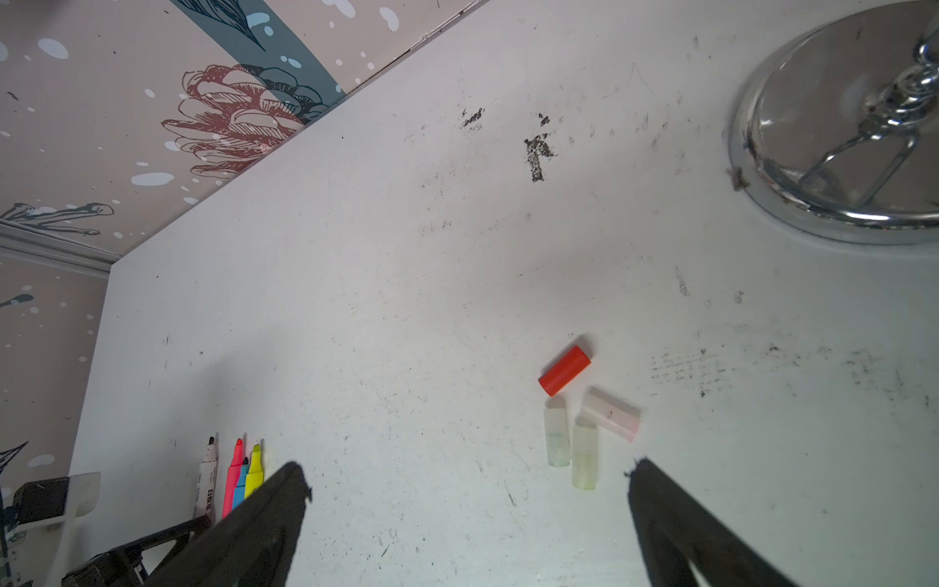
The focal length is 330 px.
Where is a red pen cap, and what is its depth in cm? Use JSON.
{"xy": [575, 361], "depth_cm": 23.9}
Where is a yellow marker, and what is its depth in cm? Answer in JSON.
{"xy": [256, 457], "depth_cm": 35.1}
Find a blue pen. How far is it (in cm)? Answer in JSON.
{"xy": [239, 487], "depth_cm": 34.5}
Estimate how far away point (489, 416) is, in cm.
26.7
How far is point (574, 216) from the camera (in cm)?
27.8
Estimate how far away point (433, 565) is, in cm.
25.6
